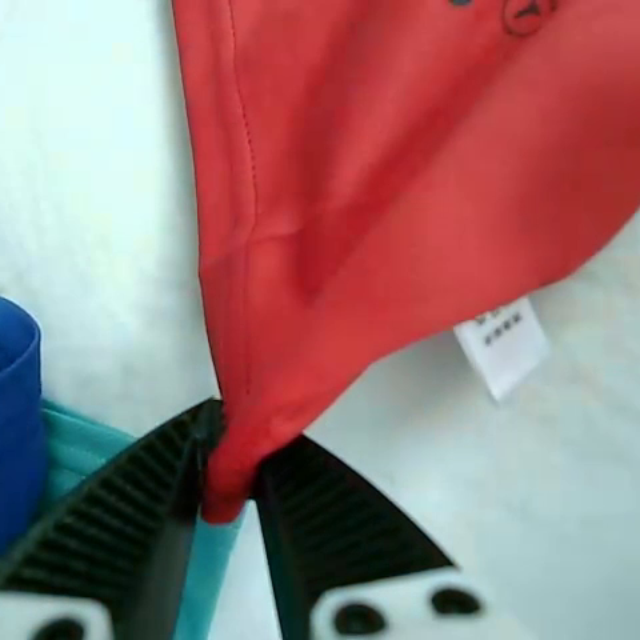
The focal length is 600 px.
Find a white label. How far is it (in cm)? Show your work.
Pixel: (502, 347)
Edge pixels: (473, 366), (543, 330)
Apparent size = √((543 − 473)² + (366 − 330)²) = 79 px
Actual size ≈ 2.1 cm
Depth = focal length × actual size / apparent size = 600 × 2.1 / 79 = 15.9 cm
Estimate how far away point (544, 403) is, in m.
0.156
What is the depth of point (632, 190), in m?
0.143
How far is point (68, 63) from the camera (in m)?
0.196
